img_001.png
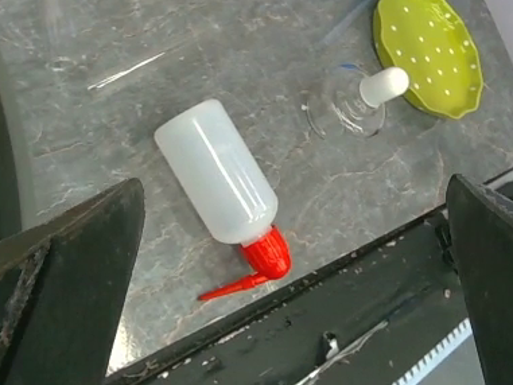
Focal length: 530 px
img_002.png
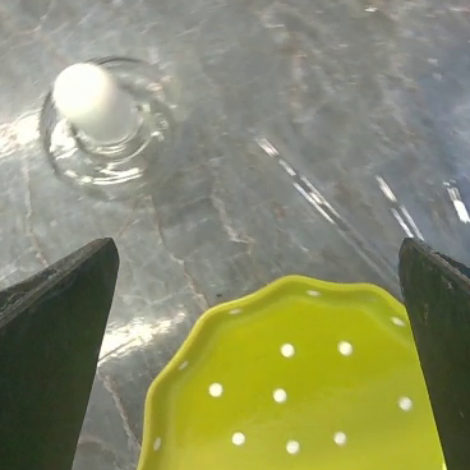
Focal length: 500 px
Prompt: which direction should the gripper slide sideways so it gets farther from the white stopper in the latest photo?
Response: Right

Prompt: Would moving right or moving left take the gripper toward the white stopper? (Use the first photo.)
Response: Right

